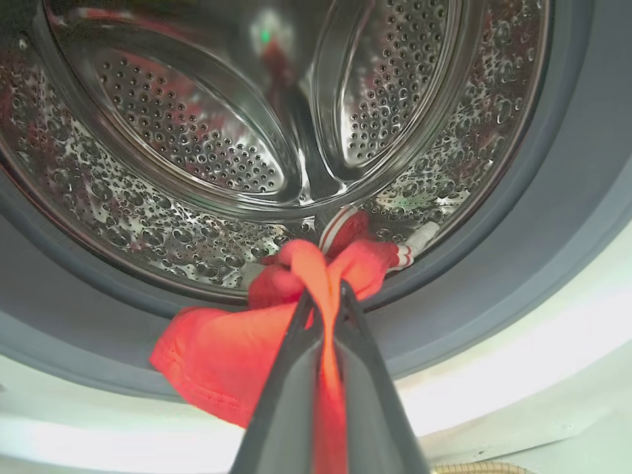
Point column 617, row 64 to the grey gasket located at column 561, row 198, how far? 6.1 centimetres.
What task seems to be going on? Moving laundry at a washing machine
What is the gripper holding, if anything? The gripper is holding a bright red-orange piece of cloth.
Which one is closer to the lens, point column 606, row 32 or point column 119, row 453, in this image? Point column 606, row 32.
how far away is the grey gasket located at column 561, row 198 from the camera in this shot 14.6 centimetres.
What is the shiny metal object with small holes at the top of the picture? It is the drum of a washing machine.
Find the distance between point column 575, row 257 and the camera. 14.6 centimetres.
